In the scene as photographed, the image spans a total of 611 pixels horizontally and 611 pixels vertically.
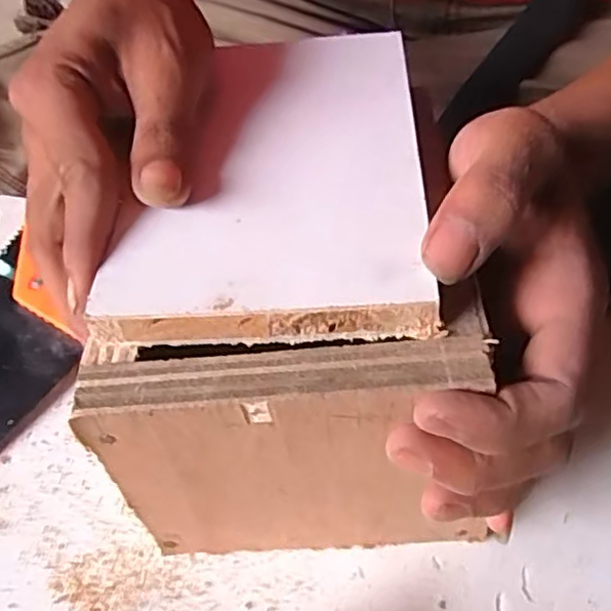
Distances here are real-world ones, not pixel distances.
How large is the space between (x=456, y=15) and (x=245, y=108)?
183mm

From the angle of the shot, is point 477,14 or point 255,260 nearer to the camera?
point 255,260

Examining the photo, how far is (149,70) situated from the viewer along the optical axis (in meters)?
0.231

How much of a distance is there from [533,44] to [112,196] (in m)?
0.260

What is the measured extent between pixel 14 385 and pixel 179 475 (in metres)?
0.148

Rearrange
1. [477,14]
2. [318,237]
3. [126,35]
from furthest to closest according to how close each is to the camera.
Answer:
1. [477,14]
2. [126,35]
3. [318,237]

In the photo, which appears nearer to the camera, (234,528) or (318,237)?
(318,237)

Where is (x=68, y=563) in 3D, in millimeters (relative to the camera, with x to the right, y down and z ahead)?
(-96, 103, 269)

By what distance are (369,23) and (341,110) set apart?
0.199 metres

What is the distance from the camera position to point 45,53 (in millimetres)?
228

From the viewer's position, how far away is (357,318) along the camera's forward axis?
0.191 metres

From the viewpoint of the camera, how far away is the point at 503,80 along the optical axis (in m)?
0.362

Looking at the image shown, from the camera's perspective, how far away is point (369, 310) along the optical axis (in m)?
0.187

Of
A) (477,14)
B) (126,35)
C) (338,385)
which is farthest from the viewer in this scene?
(477,14)

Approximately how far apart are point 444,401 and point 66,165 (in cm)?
14.2

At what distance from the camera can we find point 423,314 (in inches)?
7.44

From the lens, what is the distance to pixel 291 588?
256mm

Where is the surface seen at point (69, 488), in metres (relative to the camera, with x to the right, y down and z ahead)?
(-0.103, 0.079, 0.290)

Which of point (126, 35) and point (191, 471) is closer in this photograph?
point (191, 471)

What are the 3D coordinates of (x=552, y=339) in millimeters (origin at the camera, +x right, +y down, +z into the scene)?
(71, 9, 195)

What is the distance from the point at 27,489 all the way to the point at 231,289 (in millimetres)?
165

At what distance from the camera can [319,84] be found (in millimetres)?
266

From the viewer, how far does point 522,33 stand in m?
0.357
